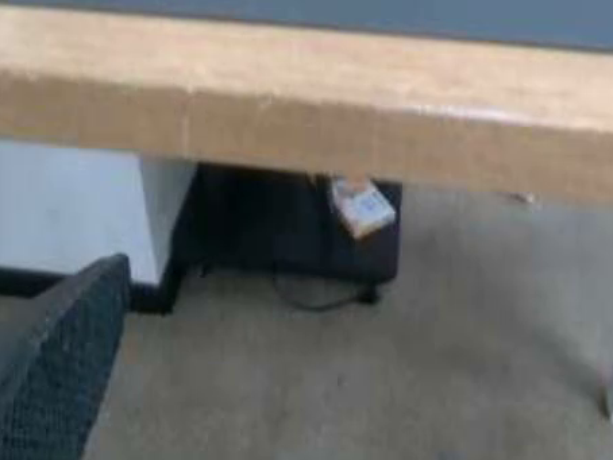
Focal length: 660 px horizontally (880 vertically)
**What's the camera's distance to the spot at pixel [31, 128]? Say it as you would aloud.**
twenty-one centimetres

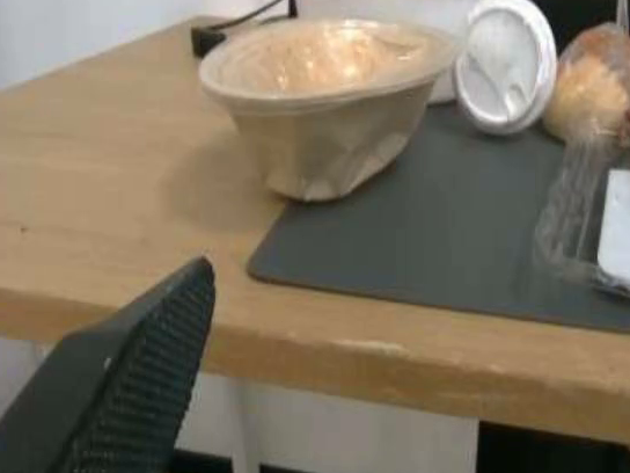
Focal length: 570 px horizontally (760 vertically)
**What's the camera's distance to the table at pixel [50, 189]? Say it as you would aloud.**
thirty-eight centimetres

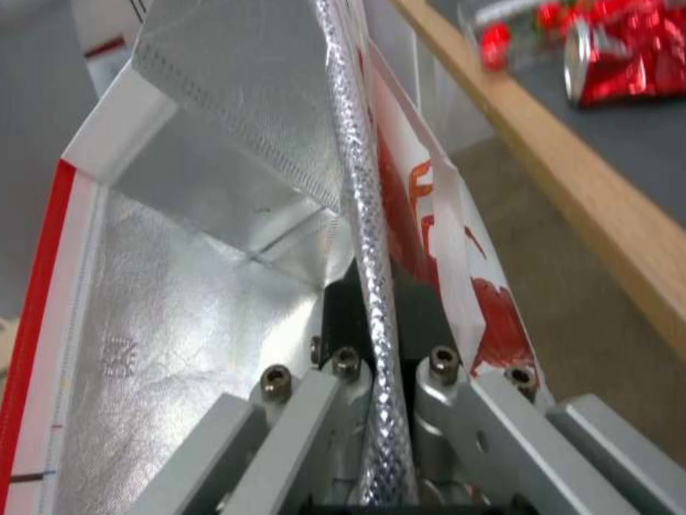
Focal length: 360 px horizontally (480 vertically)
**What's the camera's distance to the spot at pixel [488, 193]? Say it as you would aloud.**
one hundred forty centimetres

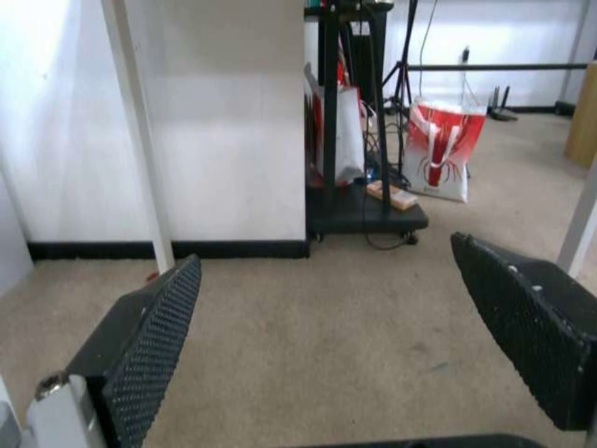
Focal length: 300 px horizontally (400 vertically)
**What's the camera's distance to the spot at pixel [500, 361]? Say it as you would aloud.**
sixty-six centimetres

